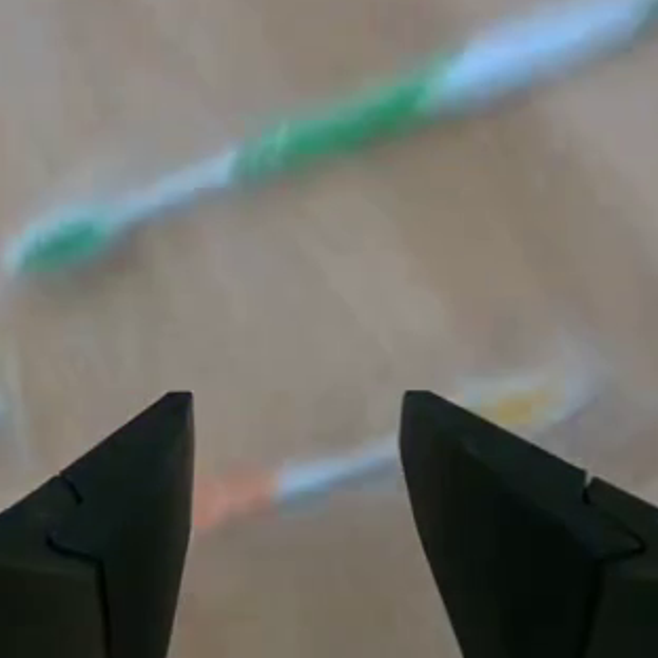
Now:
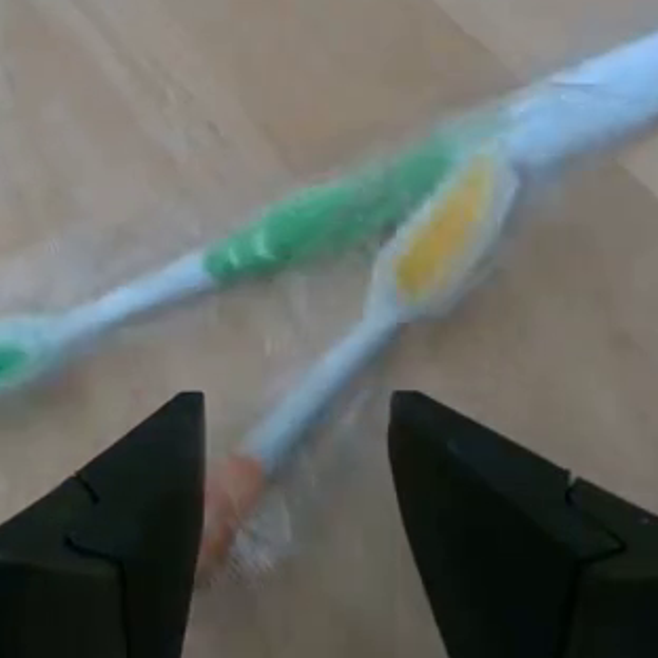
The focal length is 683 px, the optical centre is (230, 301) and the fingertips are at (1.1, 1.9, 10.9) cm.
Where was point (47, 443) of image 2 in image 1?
[120, 303]
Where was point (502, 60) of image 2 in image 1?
[461, 17]
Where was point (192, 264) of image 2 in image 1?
[223, 168]
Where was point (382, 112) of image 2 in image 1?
[367, 54]
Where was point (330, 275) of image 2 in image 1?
[326, 180]
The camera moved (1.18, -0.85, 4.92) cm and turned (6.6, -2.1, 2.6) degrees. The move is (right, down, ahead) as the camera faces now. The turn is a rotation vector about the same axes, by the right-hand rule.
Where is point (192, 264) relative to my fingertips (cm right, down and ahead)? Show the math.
Match in image 1: (223, 168)
Lens distortion: small
Without the rotation = (223, 168) rotated by (-6.6, 2.1, -2.6) degrees = (244, 248)
Disparity in x = 244 − 192 = 52 px
Pixels from centre = 244 − 230 = 14 px
Depth = (focal length × move right − pixels from centre × move ahead) / disparity = (683 × 1.18 − 14 × 4.92) / 52 = (805.94 − 68.88) / 52 = 737.06 / 52 = 14.2 cm
Right of the camera = (x − centre x) × depth / focal length = (192 − 230) × 14.2 / 683 = -0.8 cm
Down from the camera = (y − centre y) × depth / focal length = (264 − 301) × 14.2 / 683 = -0.8 cm
From the fingertips = (right, down, depth) − fingertips = (-0.8, -0.8, 14.2) − (1.1, 1.9, 10.9) = (-1.9, -2.7, 3.3) cm
Between the fingers? no
